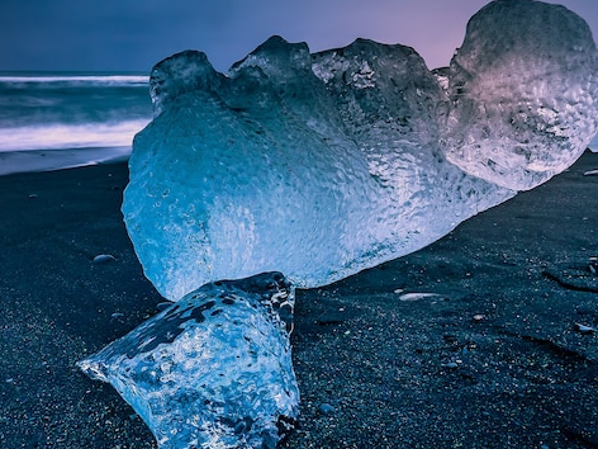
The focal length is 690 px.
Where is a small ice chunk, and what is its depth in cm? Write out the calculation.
Location: (210, 374)
Edge pixels: (150, 428), (292, 301)
Span in pixels = √((292 − 150)² + (428 − 301)²) = 191 px
Physical span ≈ 27.5 cm
Distance = focal length × physical span / span in pixels = 690 × 27.5 / 191 = 99.3 cm
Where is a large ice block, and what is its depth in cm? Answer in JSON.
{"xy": [351, 149], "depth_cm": 140.0}
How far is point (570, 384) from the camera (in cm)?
106.2
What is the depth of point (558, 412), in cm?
100.8
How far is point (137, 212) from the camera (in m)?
1.235
